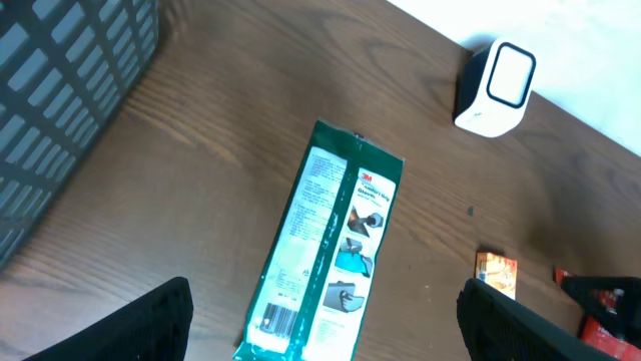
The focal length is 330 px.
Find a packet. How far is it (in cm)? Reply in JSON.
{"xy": [307, 306], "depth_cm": 37.3}
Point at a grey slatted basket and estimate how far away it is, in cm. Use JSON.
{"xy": [78, 43], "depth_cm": 20.8}
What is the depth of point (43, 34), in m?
0.17
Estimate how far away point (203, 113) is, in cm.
39.4
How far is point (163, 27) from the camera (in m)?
0.40
